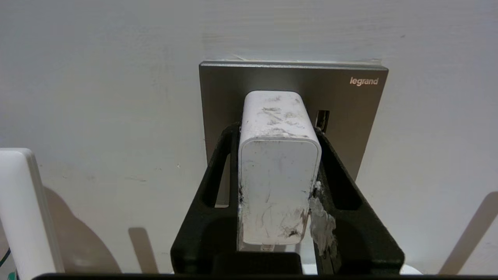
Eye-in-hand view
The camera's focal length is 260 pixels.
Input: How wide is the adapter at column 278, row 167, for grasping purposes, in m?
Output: It's about 0.030 m across.
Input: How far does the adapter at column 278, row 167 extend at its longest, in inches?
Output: It's about 2.8 in long.
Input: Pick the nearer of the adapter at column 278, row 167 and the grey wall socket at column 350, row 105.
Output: The adapter, I think.
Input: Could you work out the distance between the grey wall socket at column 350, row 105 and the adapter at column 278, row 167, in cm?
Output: About 5.9 cm.
